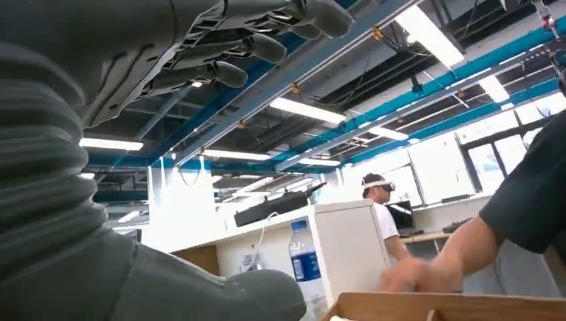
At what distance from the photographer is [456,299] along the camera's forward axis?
200 mm
